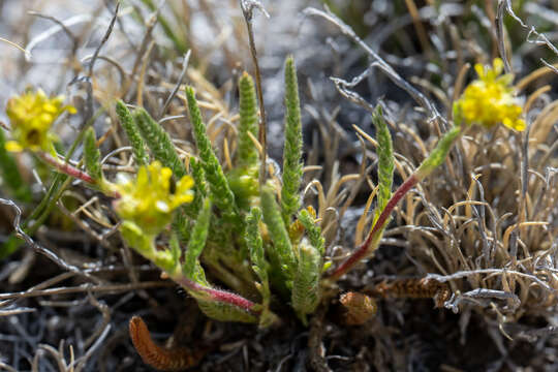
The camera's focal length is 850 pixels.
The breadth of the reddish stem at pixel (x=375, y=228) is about 0.2 cm.
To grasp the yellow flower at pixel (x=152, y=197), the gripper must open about 1.4 cm.
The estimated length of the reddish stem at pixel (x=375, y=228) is 2.8 cm.
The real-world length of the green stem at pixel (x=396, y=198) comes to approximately 3.8 cm.
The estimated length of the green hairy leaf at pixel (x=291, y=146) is 3.4 cm.
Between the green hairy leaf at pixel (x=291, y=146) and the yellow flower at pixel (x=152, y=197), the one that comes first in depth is the yellow flower.
